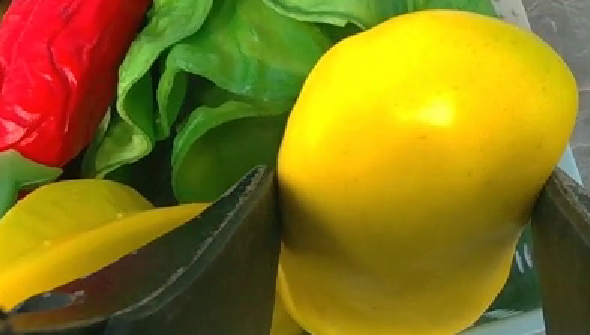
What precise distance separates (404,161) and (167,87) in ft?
0.228

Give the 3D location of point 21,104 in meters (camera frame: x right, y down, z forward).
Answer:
(-0.062, -0.015, 0.164)

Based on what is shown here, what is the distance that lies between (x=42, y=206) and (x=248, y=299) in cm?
5.9

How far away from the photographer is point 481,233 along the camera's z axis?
0.409 feet

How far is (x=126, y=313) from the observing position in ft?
0.245

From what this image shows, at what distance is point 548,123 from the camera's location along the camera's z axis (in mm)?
114

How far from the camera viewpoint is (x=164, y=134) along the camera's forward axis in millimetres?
172

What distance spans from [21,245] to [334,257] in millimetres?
62

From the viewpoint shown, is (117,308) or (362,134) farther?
(362,134)

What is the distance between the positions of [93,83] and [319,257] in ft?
0.242

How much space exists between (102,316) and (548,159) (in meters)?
0.084

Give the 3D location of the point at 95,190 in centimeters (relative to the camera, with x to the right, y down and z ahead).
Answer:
(-4.4, 0.5, 15.8)

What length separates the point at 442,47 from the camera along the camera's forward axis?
0.115 meters

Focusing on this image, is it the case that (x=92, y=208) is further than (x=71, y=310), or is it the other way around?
(x=92, y=208)

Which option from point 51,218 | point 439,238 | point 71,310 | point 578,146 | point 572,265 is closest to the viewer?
point 71,310

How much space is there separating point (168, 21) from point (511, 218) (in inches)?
3.68

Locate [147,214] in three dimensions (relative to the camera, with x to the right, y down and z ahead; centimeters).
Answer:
(-3.1, 1.0, 15.1)

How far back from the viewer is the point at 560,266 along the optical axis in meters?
0.111

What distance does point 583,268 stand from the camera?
0.096 metres

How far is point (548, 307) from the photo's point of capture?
121 mm

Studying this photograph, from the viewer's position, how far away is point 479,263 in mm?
133

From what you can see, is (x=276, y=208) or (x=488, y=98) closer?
(x=488, y=98)

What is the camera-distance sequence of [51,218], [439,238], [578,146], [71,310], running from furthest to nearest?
[578,146]
[51,218]
[439,238]
[71,310]
